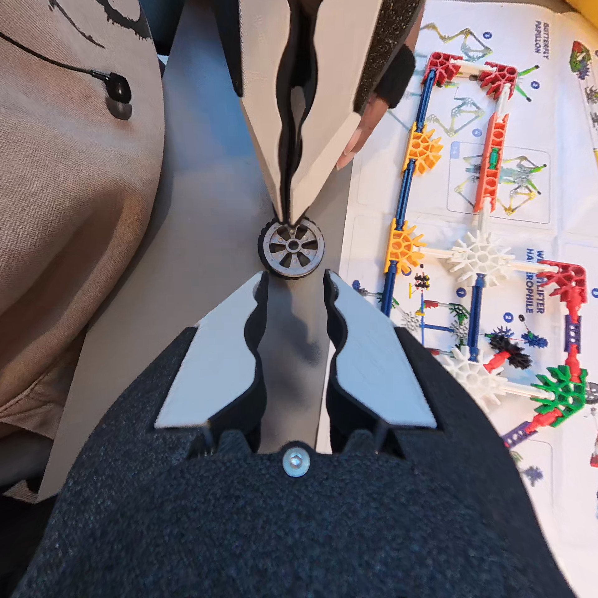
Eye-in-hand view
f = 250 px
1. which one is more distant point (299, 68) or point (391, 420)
point (299, 68)
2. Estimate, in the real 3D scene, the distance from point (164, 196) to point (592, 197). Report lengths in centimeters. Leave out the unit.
29.9
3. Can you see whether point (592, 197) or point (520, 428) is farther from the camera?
point (592, 197)
